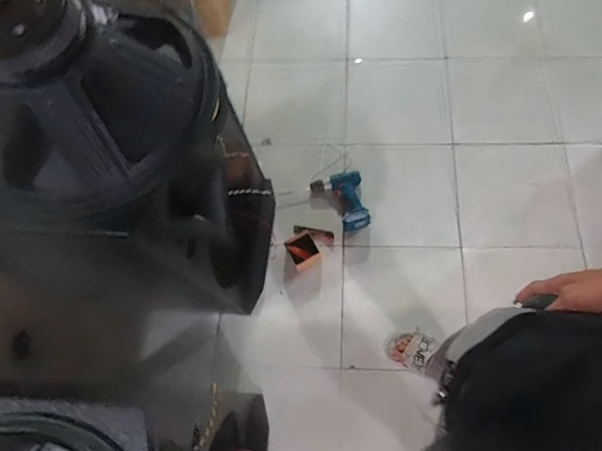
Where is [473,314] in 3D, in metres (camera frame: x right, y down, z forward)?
(0.542, 0.280, 1.296)

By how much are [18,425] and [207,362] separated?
0.803 m

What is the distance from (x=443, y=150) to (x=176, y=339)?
1.092 metres

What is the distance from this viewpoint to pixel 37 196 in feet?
2.221

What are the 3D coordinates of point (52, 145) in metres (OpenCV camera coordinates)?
(-0.356, -0.116, 0.644)

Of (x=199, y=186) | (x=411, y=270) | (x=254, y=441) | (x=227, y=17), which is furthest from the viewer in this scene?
(x=227, y=17)

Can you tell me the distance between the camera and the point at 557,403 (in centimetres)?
36.4

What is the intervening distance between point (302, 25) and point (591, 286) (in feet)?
5.875

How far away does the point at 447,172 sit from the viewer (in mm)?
1446

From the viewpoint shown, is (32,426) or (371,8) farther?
(371,8)

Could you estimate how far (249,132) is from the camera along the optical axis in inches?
62.84

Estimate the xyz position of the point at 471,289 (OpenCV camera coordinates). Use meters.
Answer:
(0.554, 0.206, 1.333)

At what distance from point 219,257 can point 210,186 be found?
159mm

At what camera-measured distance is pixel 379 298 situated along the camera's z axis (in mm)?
1352

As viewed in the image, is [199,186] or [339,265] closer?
[199,186]

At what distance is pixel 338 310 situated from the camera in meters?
1.369

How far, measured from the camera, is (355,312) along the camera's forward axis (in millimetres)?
1357

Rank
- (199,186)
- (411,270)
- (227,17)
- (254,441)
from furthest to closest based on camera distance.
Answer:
(227,17)
(411,270)
(254,441)
(199,186)

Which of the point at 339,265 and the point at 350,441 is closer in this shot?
the point at 350,441

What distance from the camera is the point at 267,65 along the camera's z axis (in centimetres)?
164.6

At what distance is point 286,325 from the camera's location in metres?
1.377

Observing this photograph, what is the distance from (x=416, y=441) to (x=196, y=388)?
0.669 m

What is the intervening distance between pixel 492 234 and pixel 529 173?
1.020 feet
